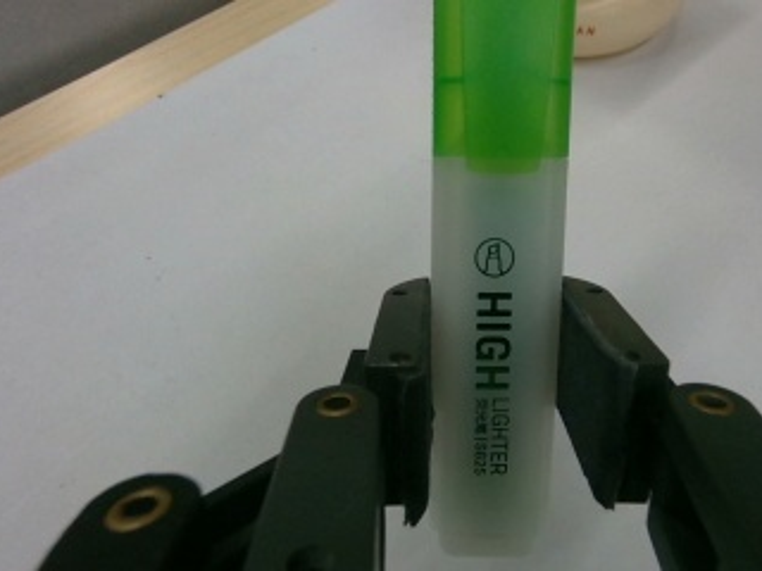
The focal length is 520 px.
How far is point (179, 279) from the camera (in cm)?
21.3
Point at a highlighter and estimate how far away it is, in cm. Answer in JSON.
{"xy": [503, 39], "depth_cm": 8.0}
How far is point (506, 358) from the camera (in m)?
0.093
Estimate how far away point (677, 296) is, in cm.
18.8
